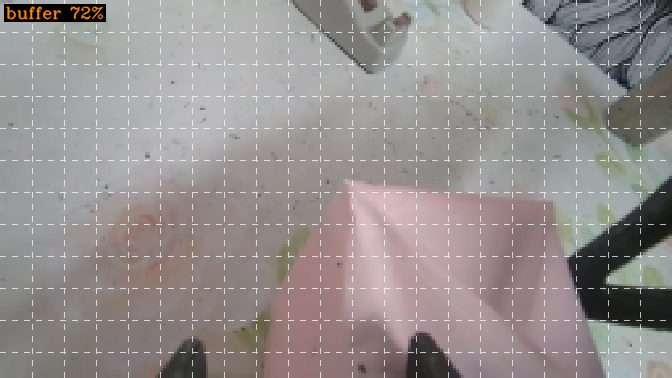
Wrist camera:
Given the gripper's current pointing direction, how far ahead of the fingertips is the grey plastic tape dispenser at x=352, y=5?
Approximately 29.6 cm.
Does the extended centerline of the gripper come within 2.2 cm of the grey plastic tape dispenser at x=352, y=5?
No.
